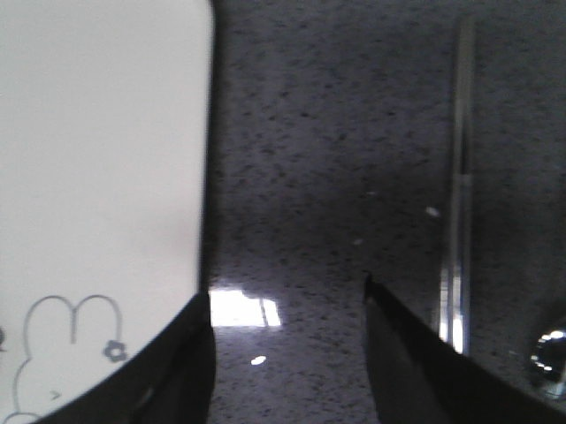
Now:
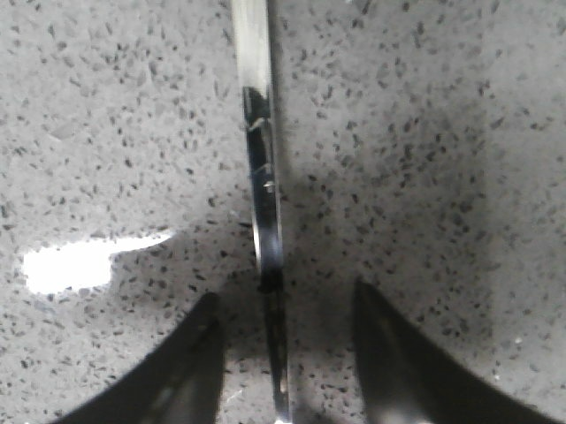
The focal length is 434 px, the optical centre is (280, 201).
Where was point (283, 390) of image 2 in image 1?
out of view
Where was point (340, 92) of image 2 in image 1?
out of view
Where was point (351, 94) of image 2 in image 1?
out of view
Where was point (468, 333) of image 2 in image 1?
out of view
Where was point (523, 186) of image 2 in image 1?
out of view
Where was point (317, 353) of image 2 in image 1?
out of view
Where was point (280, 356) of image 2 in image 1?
out of view
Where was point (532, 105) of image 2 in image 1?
out of view
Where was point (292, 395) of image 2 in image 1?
out of view
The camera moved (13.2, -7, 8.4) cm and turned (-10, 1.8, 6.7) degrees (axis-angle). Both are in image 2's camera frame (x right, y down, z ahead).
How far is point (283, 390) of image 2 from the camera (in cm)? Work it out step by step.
Match in image 1: out of view, so can't triangulate
Depth ~ 12.9 cm
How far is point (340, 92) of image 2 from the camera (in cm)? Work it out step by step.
Match in image 1: out of view, so can't triangulate
Depth ~ 11.5 cm
